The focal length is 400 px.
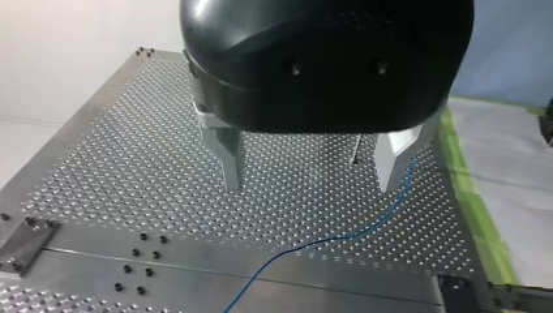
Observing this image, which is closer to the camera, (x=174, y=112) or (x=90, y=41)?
(x=174, y=112)

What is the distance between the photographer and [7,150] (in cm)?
174.9

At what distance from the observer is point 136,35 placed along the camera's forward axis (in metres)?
1.574

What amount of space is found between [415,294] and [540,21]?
112.9 centimetres

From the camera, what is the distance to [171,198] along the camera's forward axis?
2.196ft

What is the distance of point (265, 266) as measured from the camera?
0.584 metres

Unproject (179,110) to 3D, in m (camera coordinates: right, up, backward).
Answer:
(-0.229, 0.132, -0.892)

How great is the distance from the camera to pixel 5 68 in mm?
1723

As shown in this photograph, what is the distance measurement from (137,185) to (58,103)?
1407 mm

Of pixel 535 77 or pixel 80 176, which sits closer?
pixel 80 176

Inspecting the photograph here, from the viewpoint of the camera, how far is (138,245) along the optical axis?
58.7 cm

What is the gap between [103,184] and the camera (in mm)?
680

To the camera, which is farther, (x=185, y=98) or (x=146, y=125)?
(x=185, y=98)

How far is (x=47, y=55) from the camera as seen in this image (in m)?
1.666

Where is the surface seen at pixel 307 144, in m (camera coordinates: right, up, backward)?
(0.055, 0.053, -0.841)

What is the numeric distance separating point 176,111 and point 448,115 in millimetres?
670

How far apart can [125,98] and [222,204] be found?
1.343ft
